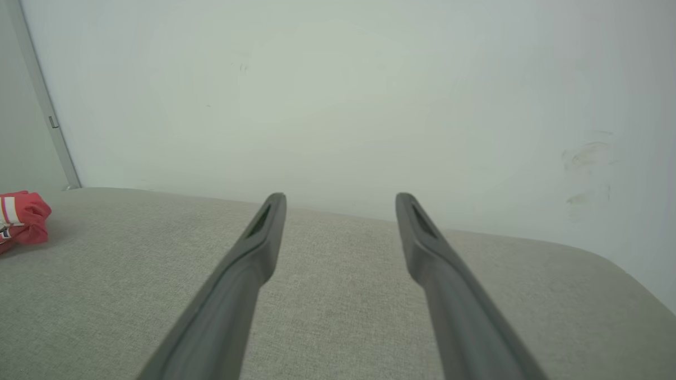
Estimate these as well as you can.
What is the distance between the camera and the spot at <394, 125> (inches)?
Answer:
~23.5in
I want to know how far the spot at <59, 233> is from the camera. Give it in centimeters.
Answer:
~40.6cm
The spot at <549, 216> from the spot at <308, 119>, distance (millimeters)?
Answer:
~587mm
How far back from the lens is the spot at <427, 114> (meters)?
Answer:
~0.575m
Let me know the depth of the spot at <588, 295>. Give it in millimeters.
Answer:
~335mm
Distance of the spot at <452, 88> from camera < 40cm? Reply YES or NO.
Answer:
NO
